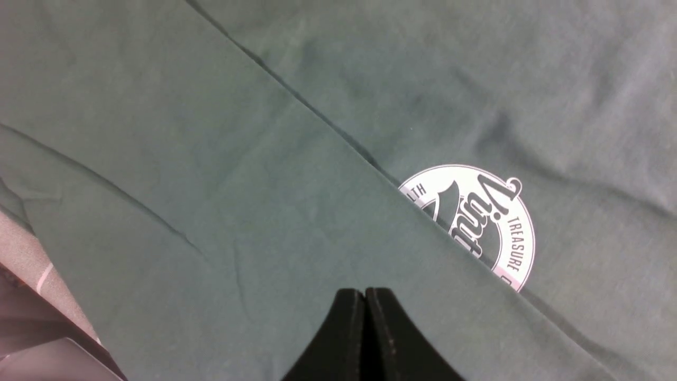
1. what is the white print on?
The white print is on the grey-green fabric.
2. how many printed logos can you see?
There is one printed logo, partly hidden by a fold.
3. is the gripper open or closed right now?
Closed, or very nearly.
4. I need the actual distance from the round white printed logo seen at (475, 221) to point (402, 114), not the on-screen one. (Unit: cm) Round it. Return JSON.
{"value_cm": 7}
5. how much deeper in the frame is the round white printed logo seen at (475, 221) than point (382, 329)
(Unit: cm) Round it. Return JSON.
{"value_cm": 16}
